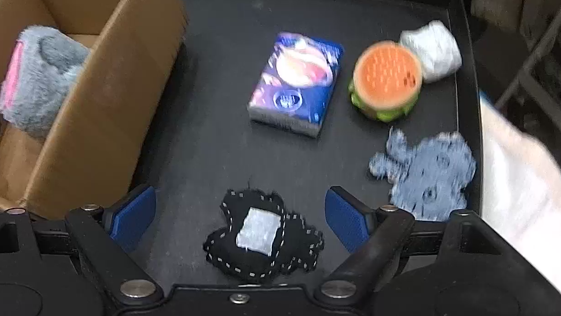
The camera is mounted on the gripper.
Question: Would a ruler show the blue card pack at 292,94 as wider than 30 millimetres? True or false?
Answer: True.

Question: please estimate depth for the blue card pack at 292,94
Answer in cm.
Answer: 23.5 centimetres.

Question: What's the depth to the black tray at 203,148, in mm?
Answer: 247 millimetres.

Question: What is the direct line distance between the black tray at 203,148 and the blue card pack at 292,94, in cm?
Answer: 7.5 centimetres.

